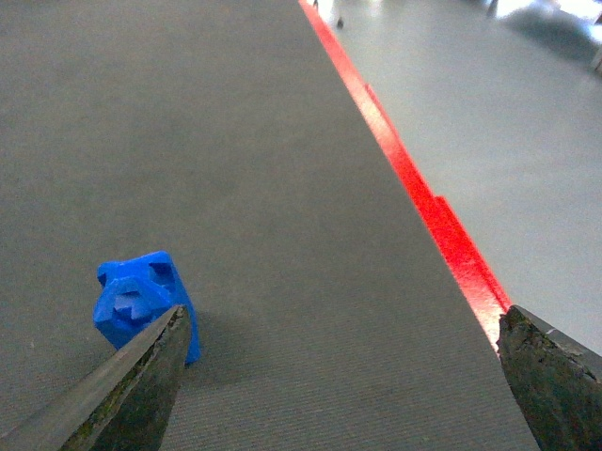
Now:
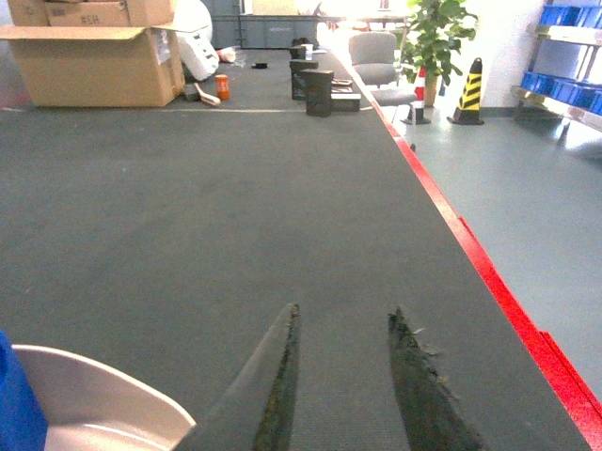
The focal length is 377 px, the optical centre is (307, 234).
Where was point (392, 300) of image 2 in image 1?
[282, 181]
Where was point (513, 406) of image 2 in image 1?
[399, 274]
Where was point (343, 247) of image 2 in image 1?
[231, 128]
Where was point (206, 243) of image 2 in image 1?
[63, 140]
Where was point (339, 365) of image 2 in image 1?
[216, 258]
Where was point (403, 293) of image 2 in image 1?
[295, 172]
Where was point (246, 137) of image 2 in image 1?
[118, 7]
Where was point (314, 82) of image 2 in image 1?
out of view
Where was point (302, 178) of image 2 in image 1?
[187, 54]
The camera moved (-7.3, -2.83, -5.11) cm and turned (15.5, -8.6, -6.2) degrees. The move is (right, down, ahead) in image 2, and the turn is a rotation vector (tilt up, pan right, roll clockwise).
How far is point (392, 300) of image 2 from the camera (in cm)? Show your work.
In image 1: (282, 181)
Lens distortion: small
Corrected for the turn = (282, 181) rotated by (-15.5, 8.6, 6.2) degrees = (339, 284)
Disparity in x = 339 - 392 = -53 px
Pixels from centre = 339 - 307 = 32 px
Depth = (focal length * move right - pixels from centre * move ahead) / disparity = (377 * (-7.3) - 32 * (-5.11)) / (-53) = (-2752.1 - (-163.52)) / (-53) = -2588.58 / (-53) = 48.8 cm
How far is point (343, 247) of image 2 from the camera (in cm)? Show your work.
In image 1: (231, 128)
Lens distortion: small
Corrected for the turn = (231, 128) rotated by (-15.5, 8.6, 6.2) degrees = (296, 229)
Disparity in x = 296 - 343 = -47 px
Pixels from centre = 296 - 307 = -11 px
Depth = (focal length * move right - pixels from centre * move ahead) / disparity = (377 * (-7.3) - (-11) * (-5.11)) / (-47) = (-2752.1 - 56.21) / (-47) = -2808.31 / (-47) = 59.8 cm
